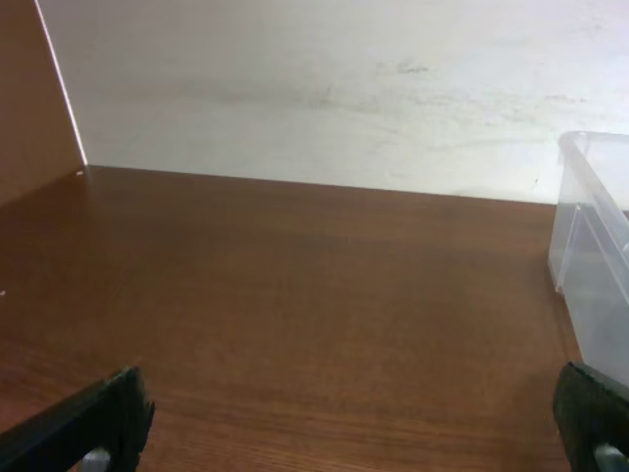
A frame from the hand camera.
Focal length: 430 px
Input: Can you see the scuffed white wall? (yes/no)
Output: yes
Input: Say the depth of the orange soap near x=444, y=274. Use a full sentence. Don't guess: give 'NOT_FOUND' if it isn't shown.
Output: NOT_FOUND
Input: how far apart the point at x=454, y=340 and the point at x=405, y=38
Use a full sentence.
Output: The distance separating the point at x=454, y=340 and the point at x=405, y=38 is roughly 15.0 in.
